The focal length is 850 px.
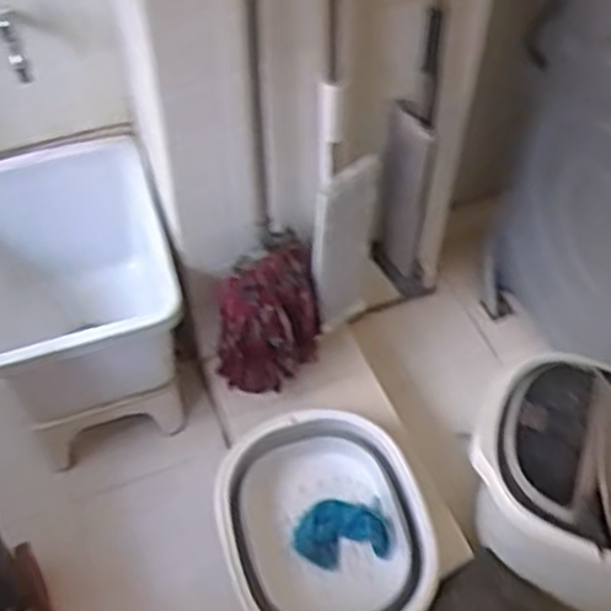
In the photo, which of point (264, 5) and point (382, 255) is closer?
point (264, 5)

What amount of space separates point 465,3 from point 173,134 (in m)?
0.457

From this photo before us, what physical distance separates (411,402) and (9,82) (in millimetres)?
1019

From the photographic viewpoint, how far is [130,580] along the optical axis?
4.620 ft

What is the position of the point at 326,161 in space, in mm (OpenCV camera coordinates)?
(30, -208, 1211)

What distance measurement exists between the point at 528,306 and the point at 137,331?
85.2 cm

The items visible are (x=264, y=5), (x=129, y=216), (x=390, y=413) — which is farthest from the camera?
(x=390, y=413)

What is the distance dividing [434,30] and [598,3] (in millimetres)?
312

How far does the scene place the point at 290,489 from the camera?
145.2cm

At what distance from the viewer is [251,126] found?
119.0cm

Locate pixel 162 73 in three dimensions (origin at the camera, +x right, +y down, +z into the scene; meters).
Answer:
(-0.189, -0.309, 1.105)

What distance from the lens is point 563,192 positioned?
62.53 inches

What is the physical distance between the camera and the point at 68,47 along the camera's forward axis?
1091mm

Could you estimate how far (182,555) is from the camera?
141.4 cm

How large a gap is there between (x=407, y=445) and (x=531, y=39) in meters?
0.828

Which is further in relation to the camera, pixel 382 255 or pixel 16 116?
pixel 382 255

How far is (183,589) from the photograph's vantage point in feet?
4.555

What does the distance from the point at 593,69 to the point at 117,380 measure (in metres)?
0.937

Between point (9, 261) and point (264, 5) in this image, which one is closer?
point (264, 5)

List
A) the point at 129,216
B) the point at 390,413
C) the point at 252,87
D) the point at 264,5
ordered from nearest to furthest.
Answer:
the point at 264,5
the point at 252,87
the point at 129,216
the point at 390,413

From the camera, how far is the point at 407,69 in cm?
127.6

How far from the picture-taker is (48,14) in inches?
40.18

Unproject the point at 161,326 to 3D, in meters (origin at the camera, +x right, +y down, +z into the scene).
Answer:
(-0.214, 0.029, 1.269)
